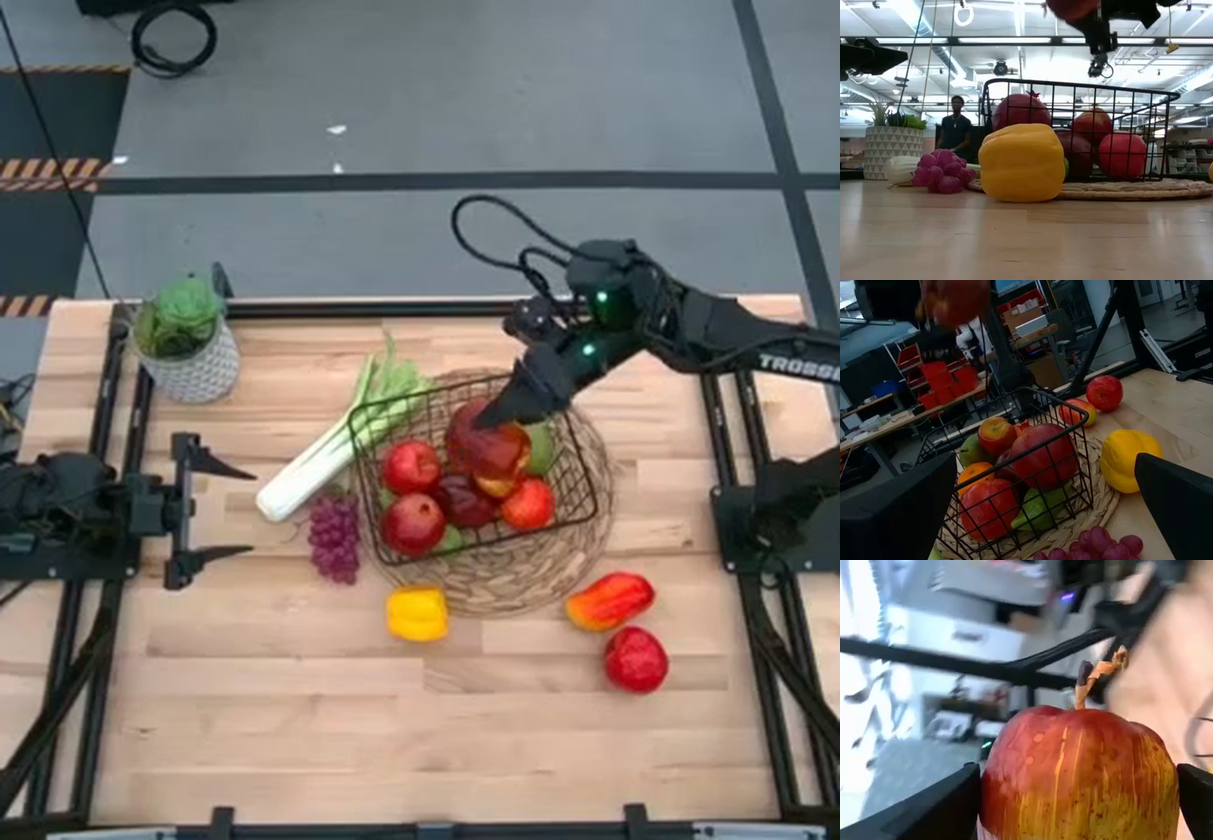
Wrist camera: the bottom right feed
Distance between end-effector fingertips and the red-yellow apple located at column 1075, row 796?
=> About 28 millimetres
